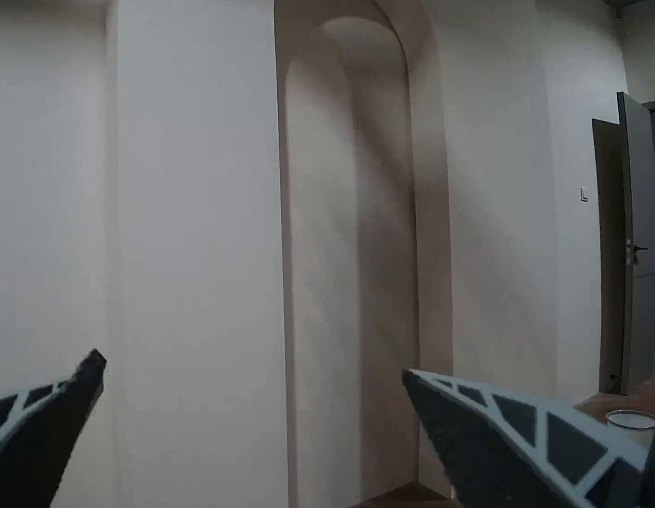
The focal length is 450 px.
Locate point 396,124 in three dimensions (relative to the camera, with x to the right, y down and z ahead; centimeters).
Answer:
(30.6, -56.0, 195.7)

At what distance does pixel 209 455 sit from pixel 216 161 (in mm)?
849

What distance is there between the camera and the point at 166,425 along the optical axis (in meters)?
1.150

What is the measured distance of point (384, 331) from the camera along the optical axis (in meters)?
1.892

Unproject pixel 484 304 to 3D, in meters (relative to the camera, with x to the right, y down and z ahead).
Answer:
(0.682, 0.216, 1.983)

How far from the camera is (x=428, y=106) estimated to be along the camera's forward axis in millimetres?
1914

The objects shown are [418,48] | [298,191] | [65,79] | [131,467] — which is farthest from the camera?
[418,48]

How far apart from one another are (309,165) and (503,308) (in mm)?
1110

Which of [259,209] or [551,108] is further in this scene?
[551,108]

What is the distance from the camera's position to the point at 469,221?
1.928 metres

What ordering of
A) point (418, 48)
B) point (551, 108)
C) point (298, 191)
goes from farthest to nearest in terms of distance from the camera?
point (551, 108) → point (418, 48) → point (298, 191)

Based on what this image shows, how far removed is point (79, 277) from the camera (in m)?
1.188

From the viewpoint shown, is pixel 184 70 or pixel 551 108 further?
pixel 551 108

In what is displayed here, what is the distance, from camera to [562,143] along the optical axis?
284.6 centimetres

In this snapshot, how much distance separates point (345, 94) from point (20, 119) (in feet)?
3.910

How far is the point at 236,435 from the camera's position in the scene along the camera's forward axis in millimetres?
1274

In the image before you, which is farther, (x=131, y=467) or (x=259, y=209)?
(x=259, y=209)

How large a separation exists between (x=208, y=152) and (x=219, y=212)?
0.574 ft

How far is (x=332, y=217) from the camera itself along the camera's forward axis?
174.2cm

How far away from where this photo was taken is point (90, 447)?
118.6 cm

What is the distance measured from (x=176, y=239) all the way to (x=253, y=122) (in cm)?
43.3

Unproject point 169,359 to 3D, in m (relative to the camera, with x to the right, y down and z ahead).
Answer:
(-0.423, 0.289, 1.158)

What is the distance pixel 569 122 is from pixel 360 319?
2.126 meters
